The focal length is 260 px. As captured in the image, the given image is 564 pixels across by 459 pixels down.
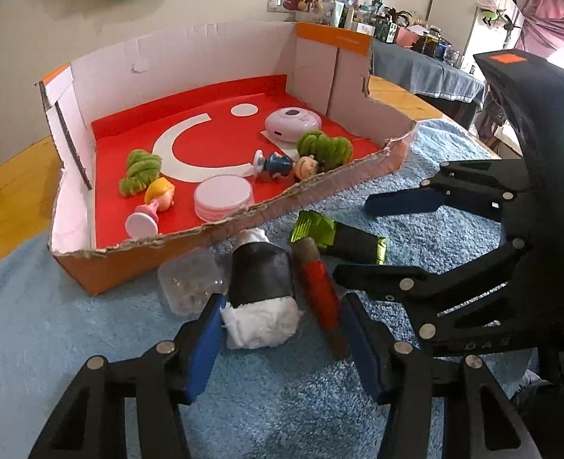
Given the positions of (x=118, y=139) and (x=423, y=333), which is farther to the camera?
(x=118, y=139)

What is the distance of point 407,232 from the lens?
17.4cm

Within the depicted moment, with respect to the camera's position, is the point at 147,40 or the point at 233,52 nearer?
the point at 147,40

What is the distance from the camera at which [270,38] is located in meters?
0.247

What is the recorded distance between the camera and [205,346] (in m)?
0.085

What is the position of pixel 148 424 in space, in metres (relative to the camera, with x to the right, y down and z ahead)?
(-0.034, 0.049, 0.044)

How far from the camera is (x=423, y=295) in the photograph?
3.82 inches

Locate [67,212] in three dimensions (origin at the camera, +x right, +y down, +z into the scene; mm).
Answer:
(-131, -11, 115)

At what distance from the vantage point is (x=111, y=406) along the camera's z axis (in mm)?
51

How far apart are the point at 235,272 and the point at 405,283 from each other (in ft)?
0.277

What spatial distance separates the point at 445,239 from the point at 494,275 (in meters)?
0.098

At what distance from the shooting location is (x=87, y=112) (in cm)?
19.0

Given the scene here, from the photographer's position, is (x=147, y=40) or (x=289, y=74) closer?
(x=147, y=40)

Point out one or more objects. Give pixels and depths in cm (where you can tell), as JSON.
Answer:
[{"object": "clear plastic tub", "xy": [192, 282]}, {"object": "red stick", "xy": [320, 294], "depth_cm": 12.8}, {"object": "green-and-black packet", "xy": [349, 240], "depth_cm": 15.1}, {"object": "cardboard box", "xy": [366, 170]}, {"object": "blue towel", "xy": [55, 339]}]

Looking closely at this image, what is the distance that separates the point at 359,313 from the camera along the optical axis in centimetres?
9.7

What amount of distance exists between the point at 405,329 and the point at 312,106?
0.267 metres

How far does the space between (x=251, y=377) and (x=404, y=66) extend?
3.577 feet

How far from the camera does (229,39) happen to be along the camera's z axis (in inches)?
8.99
